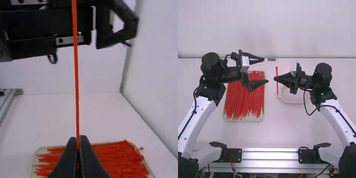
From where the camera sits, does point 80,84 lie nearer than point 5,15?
No
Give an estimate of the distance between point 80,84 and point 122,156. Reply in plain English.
roughly 490 millimetres
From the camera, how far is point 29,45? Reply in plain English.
Looks like 151 millimetres.
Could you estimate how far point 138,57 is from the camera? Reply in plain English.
Around 808 millimetres.
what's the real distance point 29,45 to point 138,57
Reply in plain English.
I get 745 millimetres.
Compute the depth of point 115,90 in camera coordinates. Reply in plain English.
Maybe 962 millimetres.
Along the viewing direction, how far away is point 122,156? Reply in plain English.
Roughly 503 millimetres from the viewpoint.
